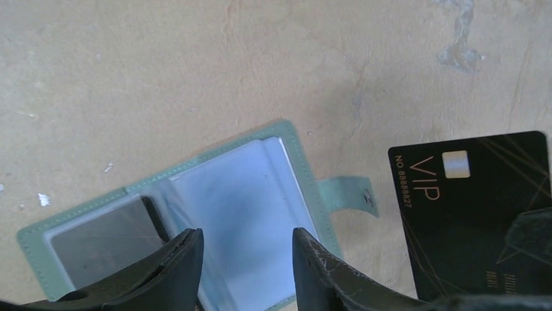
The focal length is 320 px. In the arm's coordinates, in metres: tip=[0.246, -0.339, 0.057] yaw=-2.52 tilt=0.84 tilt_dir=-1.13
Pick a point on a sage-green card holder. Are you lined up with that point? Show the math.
Sage-green card holder: pixel (244, 193)
Where the gripper would land if lowered vertically: (236, 223)
Gap right in the picture ≈ 0.004 m
Gap up in the picture ≈ 0.018 m
Picture right, in the arm's axes = (cos(yaw), sin(yaw)) = (cos(-2.52), sin(-2.52)) = (-0.813, -0.582)
Picture up, in the arm's axes = (-sin(yaw), cos(yaw)) = (0.582, -0.813)
Move = gap right × picture right + gap up × picture up = 0.004 × (-0.813, -0.582) + 0.018 × (0.582, -0.813) = (0.007, -0.017) m
Target = tip + move = (0.246, -0.339) + (0.007, -0.017) = (0.253, -0.356) m
Distance to move = √(0.007² + (-0.017)²) = 0.018 m
Lined up (within 0.02 m)? 0.018 < 0.02, so yes
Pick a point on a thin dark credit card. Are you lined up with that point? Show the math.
Thin dark credit card: pixel (469, 181)
Where the gripper would land if lowered vertically: (236, 223)
Gap right in the picture ≈ 0.082 m
Gap up in the picture ≈ 0.026 m
Picture right, in the arm's axes = (cos(yaw), sin(yaw)) = (cos(-2.52), sin(-2.52)) = (-0.813, -0.582)
Picture up, in the arm's axes = (-sin(yaw), cos(yaw)) = (0.582, -0.813)
Move = gap right × picture right + gap up × picture up = 0.082 × (-0.813, -0.582) + 0.026 × (0.582, -0.813) = (-0.052, -0.069) m
Target = tip + move = (0.246, -0.339) + (-0.052, -0.069) = (0.194, -0.408) m
Distance to move = √((-0.052)² + (-0.069)²) = 0.086 m
Lined up (within 0.02 m)? 0.086 ≥ 0.02, so no
